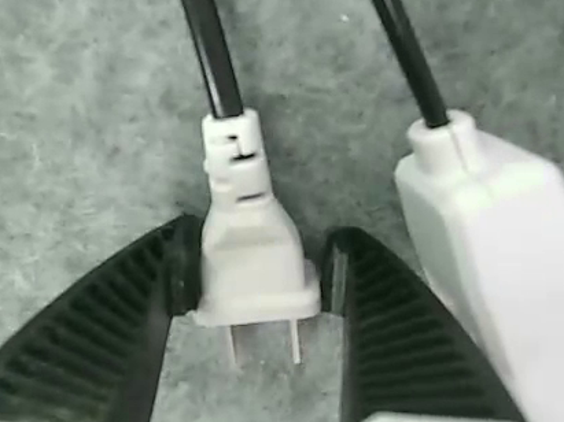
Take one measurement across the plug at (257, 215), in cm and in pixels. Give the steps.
Actual size ≈ 3.9 cm
Opposite edges: (257, 114), (257, 322)
Apparent size = 322 - 114 = 208 px
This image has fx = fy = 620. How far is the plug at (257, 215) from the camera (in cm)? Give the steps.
Depth = focal length × actual size / apparent size = 620 × 3.9 / 208 = 11.6 cm
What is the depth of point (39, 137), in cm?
11.5
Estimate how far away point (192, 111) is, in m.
0.114
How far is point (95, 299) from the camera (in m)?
0.101
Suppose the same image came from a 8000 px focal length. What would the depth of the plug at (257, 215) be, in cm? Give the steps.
Depth = focal length × actual size / apparent size = 8000 × 3.9 / 208 = 150.0 cm
